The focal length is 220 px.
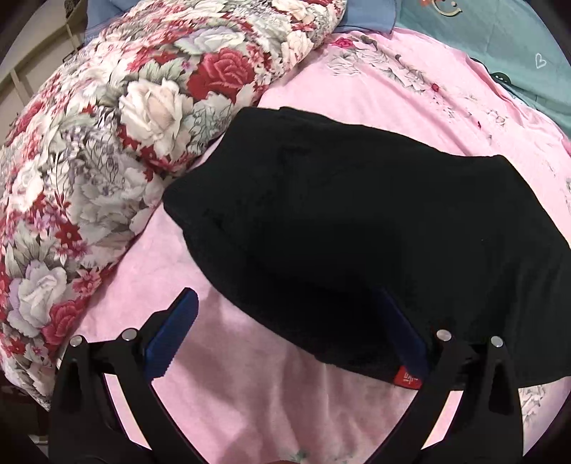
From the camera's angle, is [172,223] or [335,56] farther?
[335,56]

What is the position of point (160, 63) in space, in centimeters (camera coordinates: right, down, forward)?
(-10.9, -14.3, 12.8)

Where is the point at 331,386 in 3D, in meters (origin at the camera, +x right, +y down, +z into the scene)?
(0.027, 0.091, 0.100)

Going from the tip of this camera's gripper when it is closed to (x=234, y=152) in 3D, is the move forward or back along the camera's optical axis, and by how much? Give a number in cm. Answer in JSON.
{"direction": "forward", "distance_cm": 2.5}

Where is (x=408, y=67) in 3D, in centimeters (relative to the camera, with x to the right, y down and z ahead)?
(20.9, -27.2, 25.5)

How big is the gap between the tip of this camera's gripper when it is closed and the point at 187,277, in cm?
6.9

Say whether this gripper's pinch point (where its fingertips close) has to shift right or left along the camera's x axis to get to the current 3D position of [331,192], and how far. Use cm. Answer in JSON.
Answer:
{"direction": "right", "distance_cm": 2.9}

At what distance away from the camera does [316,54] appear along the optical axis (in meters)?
0.292

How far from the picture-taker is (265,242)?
124 mm

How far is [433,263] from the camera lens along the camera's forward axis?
11.2cm

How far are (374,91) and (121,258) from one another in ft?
1.129

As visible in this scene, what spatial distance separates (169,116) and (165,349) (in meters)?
0.166

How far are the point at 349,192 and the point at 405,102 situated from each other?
202 millimetres

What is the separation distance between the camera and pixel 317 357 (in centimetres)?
10.4

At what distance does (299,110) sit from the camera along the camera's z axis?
179mm

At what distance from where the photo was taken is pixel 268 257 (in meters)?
0.121

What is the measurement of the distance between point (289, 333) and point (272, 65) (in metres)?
0.270

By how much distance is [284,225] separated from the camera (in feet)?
0.418

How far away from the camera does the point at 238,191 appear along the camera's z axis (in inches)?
5.45

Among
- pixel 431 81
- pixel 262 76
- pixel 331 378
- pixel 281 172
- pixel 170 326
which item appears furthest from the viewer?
pixel 431 81

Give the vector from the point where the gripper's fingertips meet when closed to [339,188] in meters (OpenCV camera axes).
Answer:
(0.035, -0.060, 0.006)

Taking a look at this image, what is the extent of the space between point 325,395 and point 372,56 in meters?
0.456

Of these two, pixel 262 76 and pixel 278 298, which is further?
pixel 262 76

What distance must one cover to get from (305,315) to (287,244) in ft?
0.132

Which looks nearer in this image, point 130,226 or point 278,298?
point 278,298

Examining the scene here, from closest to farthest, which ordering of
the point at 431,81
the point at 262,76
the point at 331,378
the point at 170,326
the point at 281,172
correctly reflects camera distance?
the point at 170,326, the point at 331,378, the point at 281,172, the point at 262,76, the point at 431,81

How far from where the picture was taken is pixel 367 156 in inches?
5.79
